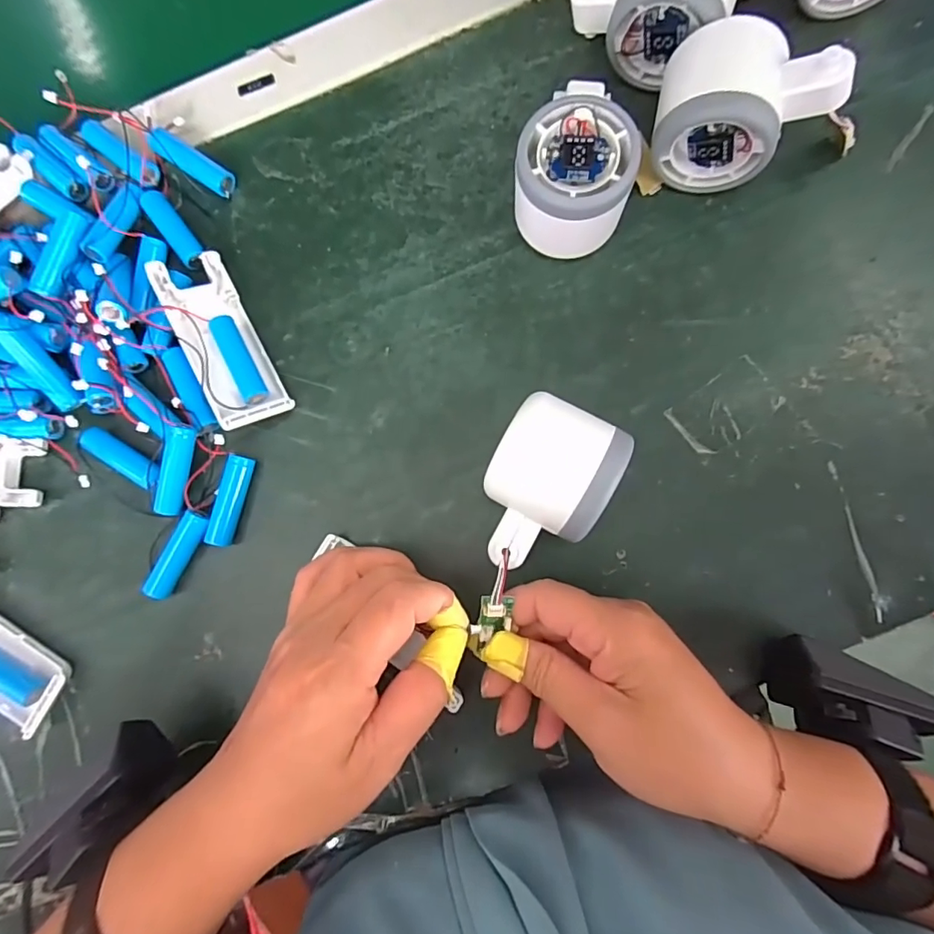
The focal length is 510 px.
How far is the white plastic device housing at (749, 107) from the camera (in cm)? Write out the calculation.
Edges: (658, 97), (849, 97)
Actual size ≈ 9.8 cm
Size in pixels = 849 - 658 = 191 px
Distance = focal length * actual size / size in pixels = 510 * 9.8 / 191 = 26.2 cm
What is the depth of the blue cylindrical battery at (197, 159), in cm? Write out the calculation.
Edges: (147, 133), (234, 190)
Actual size ≈ 6.1 cm
Size in pixels = sqrt((234 - 147)^2 + (190 - 133)^2) = 104 px
Distance = focal length * actual size / size in pixels = 510 * 6.1 / 104 = 29.9 cm
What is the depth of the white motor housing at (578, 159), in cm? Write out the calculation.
Edges: (578, 79), (578, 258)
Actual size ≈ 9.4 cm
Size in pixels = 258 - 79 = 179 px
Distance = focal length * actual size / size in pixels = 510 * 9.4 / 179 = 26.8 cm
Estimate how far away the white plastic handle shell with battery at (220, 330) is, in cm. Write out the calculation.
Edges: (158, 261), (240, 428)
Actual size ≈ 10.5 cm
Size in pixels = sqrt((240 - 158)^2 + (428 - 261)^2) = 186 px
Distance = focal length * actual size / size in pixels = 510 * 10.5 / 186 = 28.8 cm
